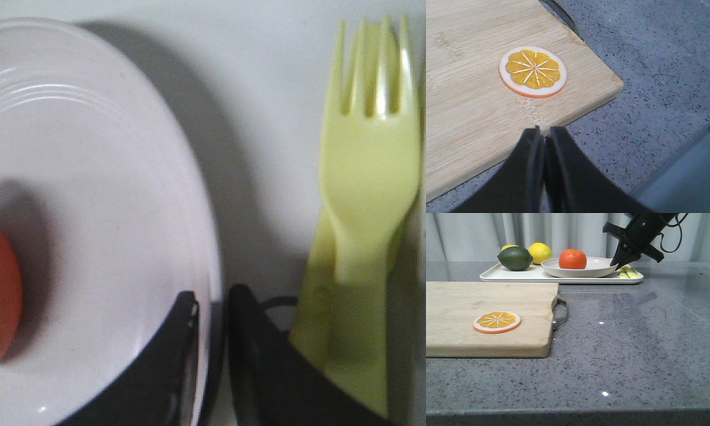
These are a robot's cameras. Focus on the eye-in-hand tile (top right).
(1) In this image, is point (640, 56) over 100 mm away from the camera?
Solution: Yes
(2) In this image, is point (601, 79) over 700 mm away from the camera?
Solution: No
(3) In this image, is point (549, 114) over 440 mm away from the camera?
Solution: No
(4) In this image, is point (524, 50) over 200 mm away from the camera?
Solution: Yes
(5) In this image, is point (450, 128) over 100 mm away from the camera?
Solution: Yes
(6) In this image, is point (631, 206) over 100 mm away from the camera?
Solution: No
